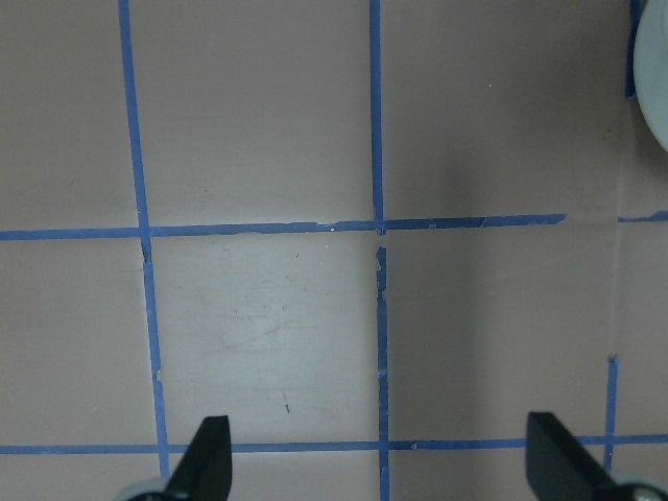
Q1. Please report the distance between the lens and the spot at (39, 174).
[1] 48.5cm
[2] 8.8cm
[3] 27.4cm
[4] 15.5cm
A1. [1]

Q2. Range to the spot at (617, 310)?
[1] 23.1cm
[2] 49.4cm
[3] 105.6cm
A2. [2]

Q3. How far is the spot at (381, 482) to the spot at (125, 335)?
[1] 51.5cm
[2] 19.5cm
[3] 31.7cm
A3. [3]

